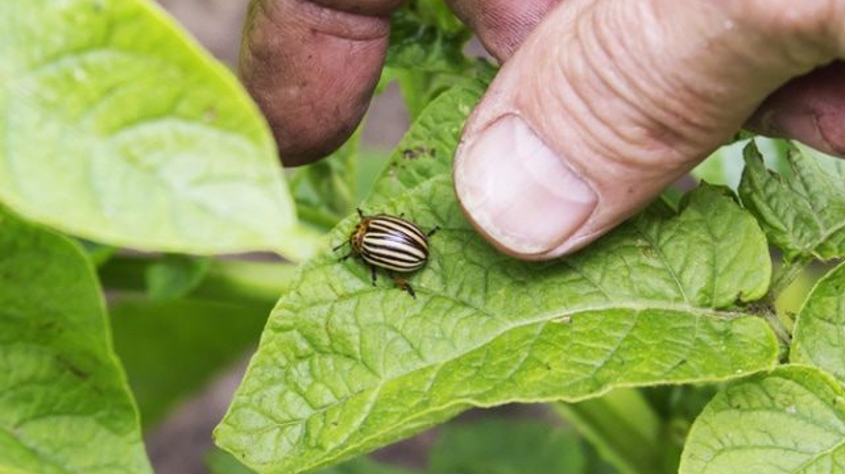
spatial distance the small green leaflet at column 493, row 319 to the striped beetle at column 388, row 246:
1.6 centimetres
the small green leaflet at column 493, row 319 width:
3.8 centimetres
object length the small green leaflet at column 493, row 319:
6.3 centimetres
